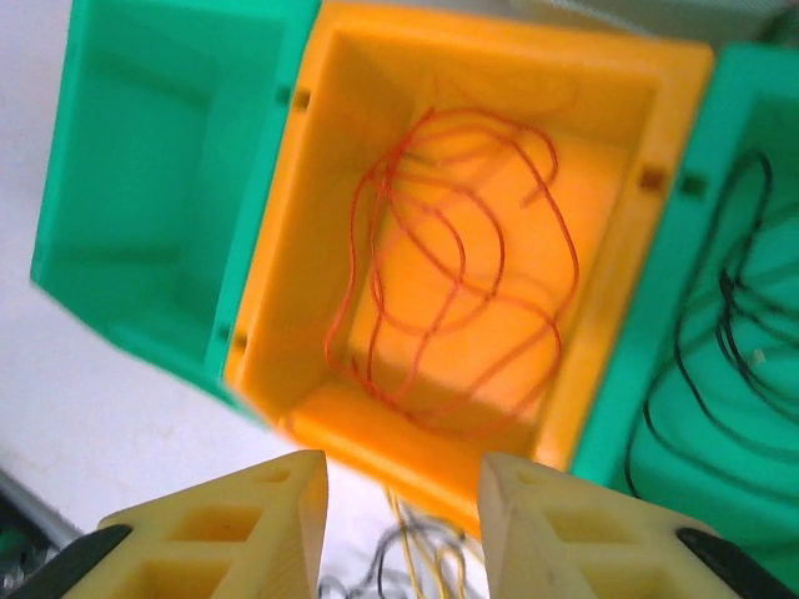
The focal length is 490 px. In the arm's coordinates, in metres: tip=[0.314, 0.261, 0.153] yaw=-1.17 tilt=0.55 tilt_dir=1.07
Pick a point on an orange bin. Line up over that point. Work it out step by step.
Orange bin: pixel (517, 92)
Where the gripper would land: (509, 362)
Error right in the picture ≈ 0.008 m
Error up in the picture ≈ 0.102 m
Picture right, in the arm's axes = (cos(yaw), sin(yaw)) = (cos(-1.17), sin(-1.17)) = (0.390, -0.921)
Picture up, in the arm's axes = (-sin(yaw), cos(yaw)) = (0.921, 0.390)
Move = error right · picture right + error up · picture up = 0.008 · (0.390, -0.921) + 0.102 · (0.921, 0.390) = (0.097, 0.032) m
Target = tip + move = (0.314, 0.261) + (0.097, 0.032) = (0.411, 0.293) m
Length of the move = √(0.097² + 0.032²) = 0.102 m
Lined up before moving (within 0.02 m)? 0.102 ≥ 0.02, so no
